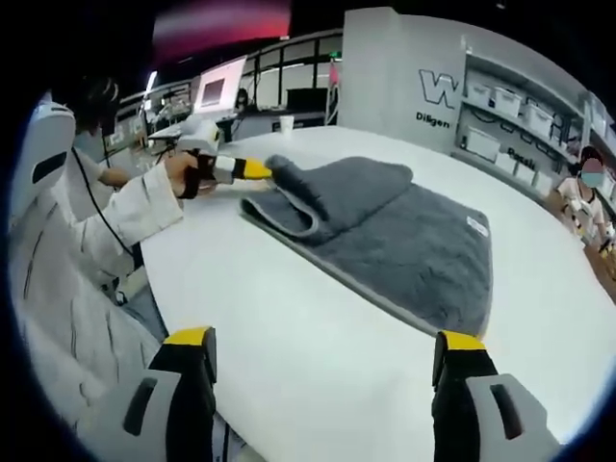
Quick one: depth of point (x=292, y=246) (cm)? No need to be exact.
25 centimetres
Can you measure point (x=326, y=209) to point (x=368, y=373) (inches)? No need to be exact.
8 inches
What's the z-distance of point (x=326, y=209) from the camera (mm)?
261 millimetres
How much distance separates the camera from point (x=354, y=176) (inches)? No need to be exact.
16 inches
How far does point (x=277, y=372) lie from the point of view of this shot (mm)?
133 millimetres
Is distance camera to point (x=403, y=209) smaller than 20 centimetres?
no
